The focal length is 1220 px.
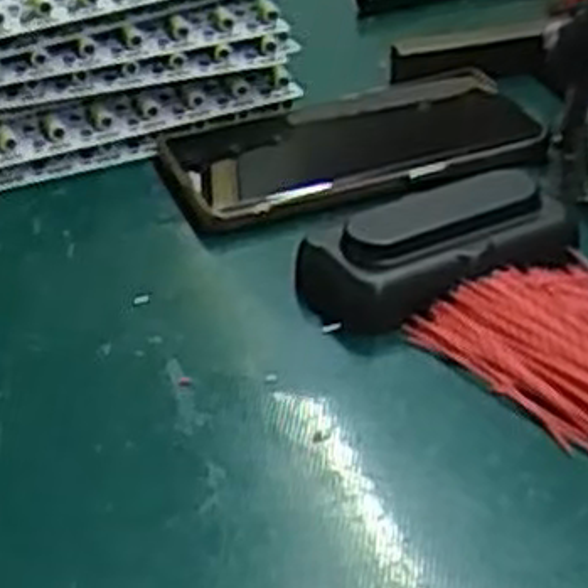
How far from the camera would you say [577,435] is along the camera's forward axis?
0.399 meters

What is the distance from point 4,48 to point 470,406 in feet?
0.889

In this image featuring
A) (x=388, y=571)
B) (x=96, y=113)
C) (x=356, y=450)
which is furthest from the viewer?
(x=96, y=113)

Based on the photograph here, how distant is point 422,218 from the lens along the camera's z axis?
0.461 meters

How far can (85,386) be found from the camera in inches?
16.80

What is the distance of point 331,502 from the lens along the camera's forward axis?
15.03 inches

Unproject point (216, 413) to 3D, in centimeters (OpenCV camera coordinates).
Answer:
(-2.6, 4.0, 41.4)

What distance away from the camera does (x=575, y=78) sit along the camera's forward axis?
53.9 centimetres

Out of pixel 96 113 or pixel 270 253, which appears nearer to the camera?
pixel 270 253

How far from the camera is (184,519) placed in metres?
0.378

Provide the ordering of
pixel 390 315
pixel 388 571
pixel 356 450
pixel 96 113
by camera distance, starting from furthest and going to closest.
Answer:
1. pixel 96 113
2. pixel 390 315
3. pixel 356 450
4. pixel 388 571

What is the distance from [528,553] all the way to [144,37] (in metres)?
0.309

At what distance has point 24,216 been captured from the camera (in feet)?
1.716

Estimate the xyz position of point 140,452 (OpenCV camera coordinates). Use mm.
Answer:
(-50, 52, 399)

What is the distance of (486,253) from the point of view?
454mm

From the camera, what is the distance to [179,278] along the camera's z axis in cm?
47.4

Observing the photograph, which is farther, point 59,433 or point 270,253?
point 270,253

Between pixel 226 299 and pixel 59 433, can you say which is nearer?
pixel 59 433

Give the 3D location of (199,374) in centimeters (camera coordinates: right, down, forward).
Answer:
(-3.3, 2.8, 43.0)

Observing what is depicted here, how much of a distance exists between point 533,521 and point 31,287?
0.217 metres

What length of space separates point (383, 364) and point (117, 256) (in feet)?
0.402

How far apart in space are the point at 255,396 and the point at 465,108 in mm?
250

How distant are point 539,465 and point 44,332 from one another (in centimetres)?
18.6
